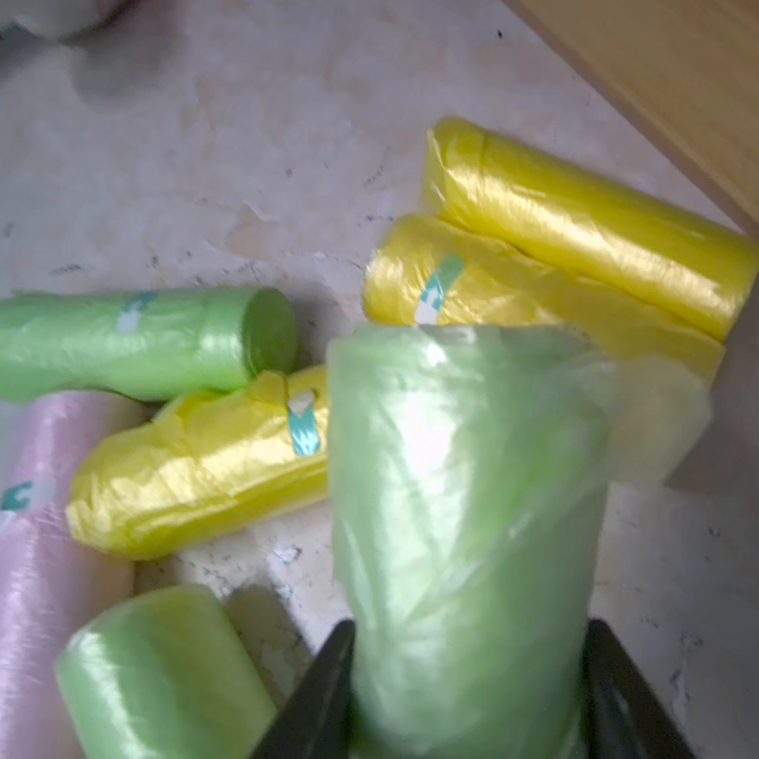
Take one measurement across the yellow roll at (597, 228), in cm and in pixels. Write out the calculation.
True size ≈ 13.8 cm
Endpoints: (425, 153), (748, 295)
Size in the image = √((748 - 425)² + (295 - 153)²) = 353 px
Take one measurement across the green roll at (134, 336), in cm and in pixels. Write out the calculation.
True size ≈ 4.4 cm
Endpoints: (134, 293), (136, 398)
Size in the image = √((136 - 134)² + (398 - 293)²) = 105 px
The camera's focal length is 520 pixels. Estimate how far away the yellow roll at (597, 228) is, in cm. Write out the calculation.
Depth = focal length · true size / size in the image = 520 · 13.8 / 353 = 20.3 cm
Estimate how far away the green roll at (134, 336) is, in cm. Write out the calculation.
Depth = focal length · true size / size in the image = 520 · 4.4 / 105 = 21.8 cm
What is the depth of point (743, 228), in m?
0.24
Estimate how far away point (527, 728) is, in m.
0.07
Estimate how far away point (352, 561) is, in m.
0.08
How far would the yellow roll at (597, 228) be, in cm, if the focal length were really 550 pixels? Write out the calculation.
Depth = focal length · true size / size in the image = 550 · 13.8 / 353 = 21.5 cm
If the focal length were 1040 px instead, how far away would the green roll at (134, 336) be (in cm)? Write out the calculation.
Depth = focal length · true size / size in the image = 1040 · 4.4 / 105 = 43.6 cm
